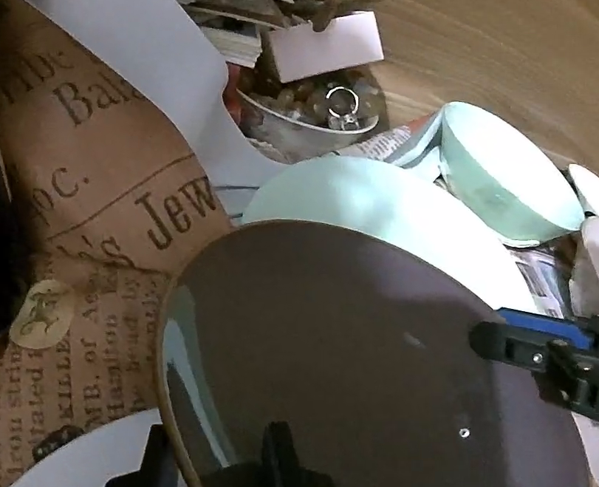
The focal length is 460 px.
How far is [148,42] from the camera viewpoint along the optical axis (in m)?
0.164

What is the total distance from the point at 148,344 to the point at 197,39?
0.431ft

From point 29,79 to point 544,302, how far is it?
0.338 metres

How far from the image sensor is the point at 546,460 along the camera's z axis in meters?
0.161

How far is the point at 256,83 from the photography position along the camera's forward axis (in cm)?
26.3

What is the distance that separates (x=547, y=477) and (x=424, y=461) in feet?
0.199

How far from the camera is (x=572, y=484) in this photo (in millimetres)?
149

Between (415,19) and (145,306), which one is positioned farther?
(415,19)

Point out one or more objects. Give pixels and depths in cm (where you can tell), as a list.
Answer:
- dark brown plate (370, 392): 16.9 cm
- mint green plate (362, 191): 28.0 cm
- mint green bowl (509, 177)

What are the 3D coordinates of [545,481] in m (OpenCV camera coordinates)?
(0.109, 0.091, 0.151)

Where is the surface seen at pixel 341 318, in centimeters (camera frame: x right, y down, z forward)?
(1.8, 3.1, 18.9)

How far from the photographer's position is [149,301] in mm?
178

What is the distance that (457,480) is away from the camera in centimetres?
15.0

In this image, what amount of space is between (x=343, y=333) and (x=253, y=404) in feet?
0.200

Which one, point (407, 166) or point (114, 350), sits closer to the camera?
point (114, 350)

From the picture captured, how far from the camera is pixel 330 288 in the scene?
196 millimetres

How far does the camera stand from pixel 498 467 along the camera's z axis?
158 millimetres

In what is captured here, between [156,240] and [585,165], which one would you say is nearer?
[156,240]
